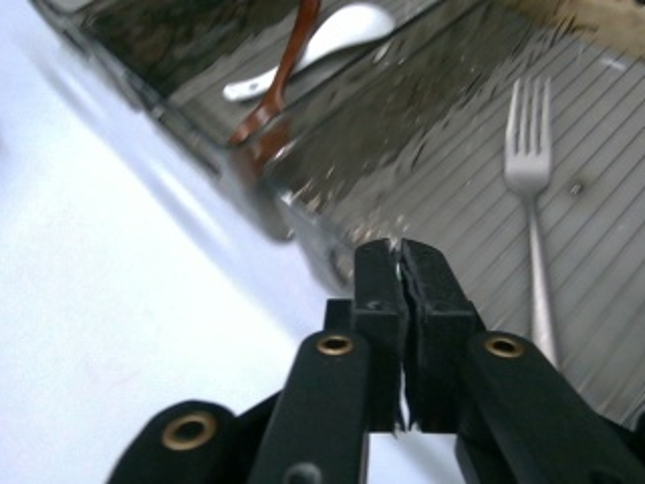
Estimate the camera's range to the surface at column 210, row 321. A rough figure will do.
0.22m
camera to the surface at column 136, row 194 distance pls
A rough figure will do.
0.28m
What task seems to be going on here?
It looks like utensils are being sorted into or picked out of the containers.
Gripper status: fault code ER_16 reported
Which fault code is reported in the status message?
The reported fault code is ER_16.
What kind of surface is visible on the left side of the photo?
It is a plain white surface.
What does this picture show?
A black gripper is held above clear containers with a metal fork, a white spoon and a reddish-brown spoon in them.
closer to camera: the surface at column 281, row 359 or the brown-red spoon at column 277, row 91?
The surface at column 281, row 359
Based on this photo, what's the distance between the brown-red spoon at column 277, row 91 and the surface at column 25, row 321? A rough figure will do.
0.19m
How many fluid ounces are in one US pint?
There are 16 US fluid ounces in one US pint.
